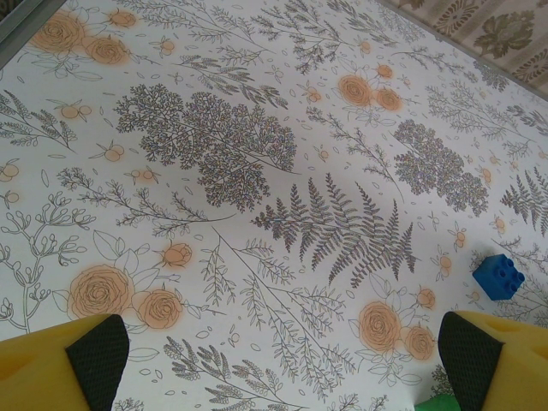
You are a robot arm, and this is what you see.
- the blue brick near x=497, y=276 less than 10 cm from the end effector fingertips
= No
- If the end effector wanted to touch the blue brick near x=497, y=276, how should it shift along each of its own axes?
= 20.2 cm right, 12.0 cm down and 17.8 cm forward
